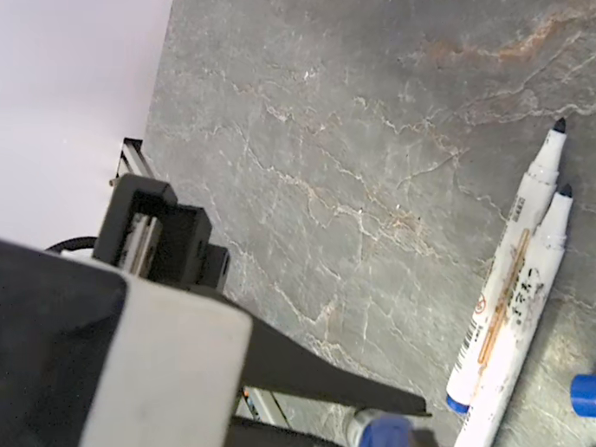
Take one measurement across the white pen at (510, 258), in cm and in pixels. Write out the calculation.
Real size ≈ 12.5 cm
Edge pixels: (455, 410), (562, 118)
Size in pixels = √((562 − 455)² + (410 − 118)²) = 311 px
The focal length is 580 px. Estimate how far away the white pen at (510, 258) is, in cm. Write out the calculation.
Distance = focal length × real size ÷ size in pixels = 580 × 12.5 ÷ 311 = 23.3 cm
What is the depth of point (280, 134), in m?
0.423
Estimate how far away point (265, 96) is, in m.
0.446
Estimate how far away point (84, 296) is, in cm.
8.2
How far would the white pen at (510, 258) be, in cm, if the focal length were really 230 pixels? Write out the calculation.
Distance = focal length × real size ÷ size in pixels = 230 × 12.5 ÷ 311 = 9.2 cm
